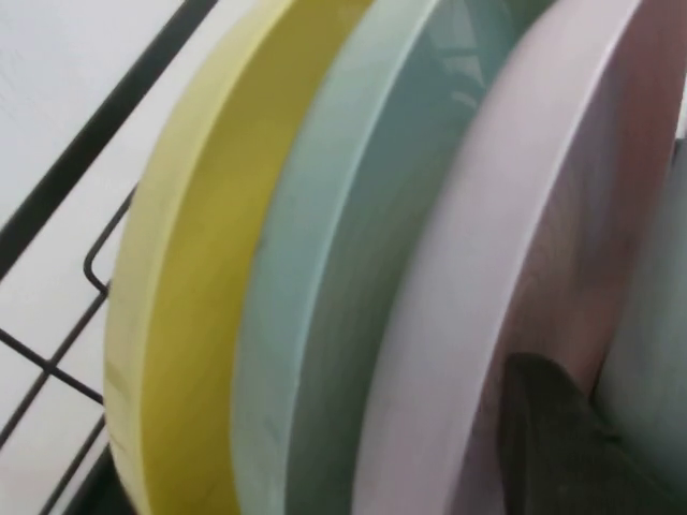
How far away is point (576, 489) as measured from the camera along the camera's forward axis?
70 mm

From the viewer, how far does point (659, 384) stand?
99 millimetres

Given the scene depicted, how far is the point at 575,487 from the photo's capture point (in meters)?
0.071

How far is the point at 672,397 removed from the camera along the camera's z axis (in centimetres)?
9.5

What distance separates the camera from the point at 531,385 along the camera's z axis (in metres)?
0.099

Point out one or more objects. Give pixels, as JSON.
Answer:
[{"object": "pink plate", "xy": [537, 214]}]

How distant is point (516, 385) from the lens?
104 millimetres

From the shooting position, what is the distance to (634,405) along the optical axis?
103 mm
